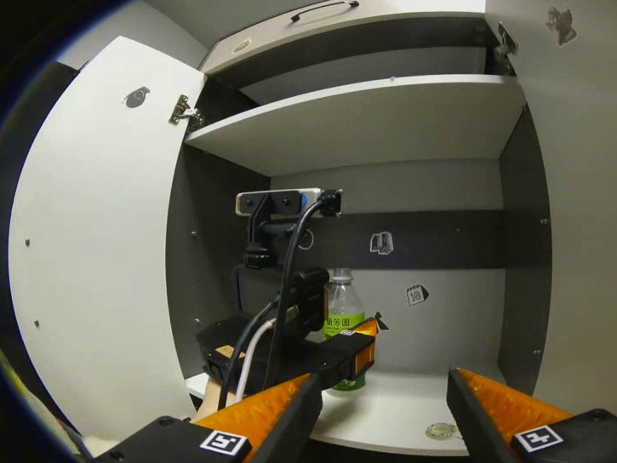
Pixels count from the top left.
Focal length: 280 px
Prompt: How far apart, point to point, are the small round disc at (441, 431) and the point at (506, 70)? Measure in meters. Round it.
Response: 0.49 m

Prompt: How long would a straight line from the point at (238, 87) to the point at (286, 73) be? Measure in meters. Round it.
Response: 0.10 m

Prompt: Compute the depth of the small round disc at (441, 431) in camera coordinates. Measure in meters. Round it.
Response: 0.20 m

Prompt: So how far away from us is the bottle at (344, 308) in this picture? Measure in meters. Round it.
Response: 0.33 m

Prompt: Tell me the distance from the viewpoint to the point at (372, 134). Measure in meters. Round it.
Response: 0.37 m

